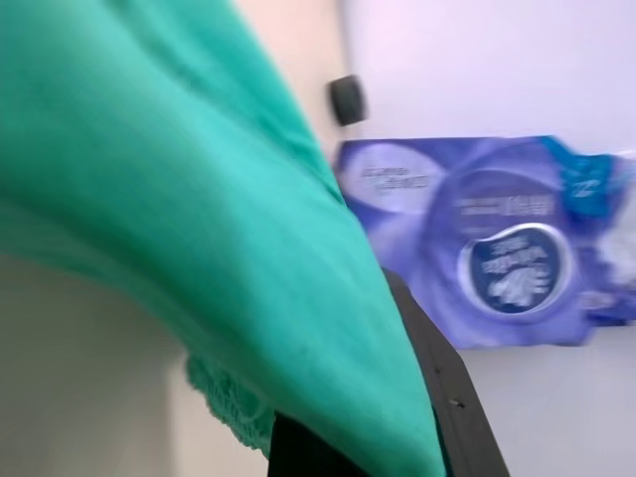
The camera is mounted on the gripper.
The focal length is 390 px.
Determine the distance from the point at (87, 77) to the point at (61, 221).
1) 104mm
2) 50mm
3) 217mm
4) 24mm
4
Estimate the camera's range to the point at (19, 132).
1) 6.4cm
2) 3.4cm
1
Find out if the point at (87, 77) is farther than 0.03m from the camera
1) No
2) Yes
2
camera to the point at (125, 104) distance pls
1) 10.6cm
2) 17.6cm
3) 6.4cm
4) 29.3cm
3
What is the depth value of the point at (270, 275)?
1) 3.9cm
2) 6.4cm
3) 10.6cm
2
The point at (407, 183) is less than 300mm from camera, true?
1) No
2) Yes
1
